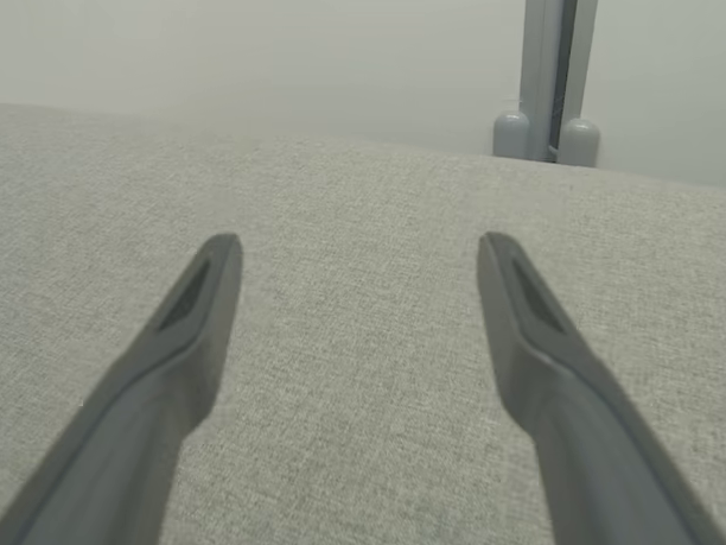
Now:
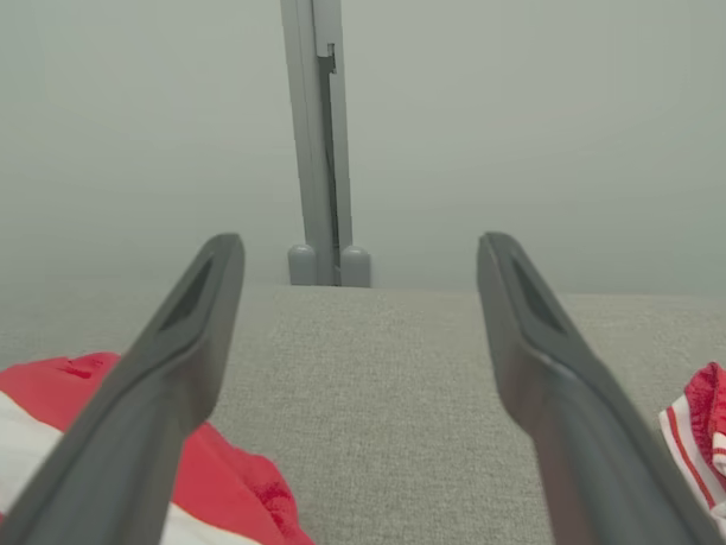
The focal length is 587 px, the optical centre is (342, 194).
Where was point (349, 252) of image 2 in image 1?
[573, 126]
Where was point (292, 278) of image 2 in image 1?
[495, 149]
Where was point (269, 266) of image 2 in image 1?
[468, 136]
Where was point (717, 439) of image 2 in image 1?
out of view
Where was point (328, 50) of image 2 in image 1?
out of view
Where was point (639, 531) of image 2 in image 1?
on the gripper
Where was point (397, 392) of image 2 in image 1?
out of view
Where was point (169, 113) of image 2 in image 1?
out of view
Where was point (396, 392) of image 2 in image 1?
out of view
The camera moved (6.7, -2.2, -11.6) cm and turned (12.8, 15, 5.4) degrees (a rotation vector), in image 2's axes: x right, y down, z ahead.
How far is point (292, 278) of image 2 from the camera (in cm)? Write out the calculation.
Same point in image 1: (495, 149)
Lens distortion: small
Corrected for the turn = (495, 149) rotated by (-12.8, -15, -5.4) degrees = (339, 274)
Disparity in x = 339 - 292 = 47 px
Pixels from centre = 339 - 342 = -3 px
Depth = (focal length × move right - pixels from centre × move ahead) / disparity = (587 × 6.7 - (-3) × (-11.6)) / 47 = (3932.9 - 34.8) / 47 = 3898.1 / 47 = 82.9 cm
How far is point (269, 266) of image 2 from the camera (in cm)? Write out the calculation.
Same point in image 1: (468, 136)
Lens distortion: small
Corrected for the turn = (468, 136) rotated by (-12.8, -15, -5.4) degrees = (312, 264)
Disparity in x = 312 - 269 = 43 px
Pixels from centre = 312 - 342 = -30 px
Depth = (focal length × move right - pixels from centre × move ahead) / disparity = (587 × 6.7 - (-30) × (-11.6)) / 43 = (3932.9 - 348) / 43 = 3584.9 / 43 = 83.4 cm
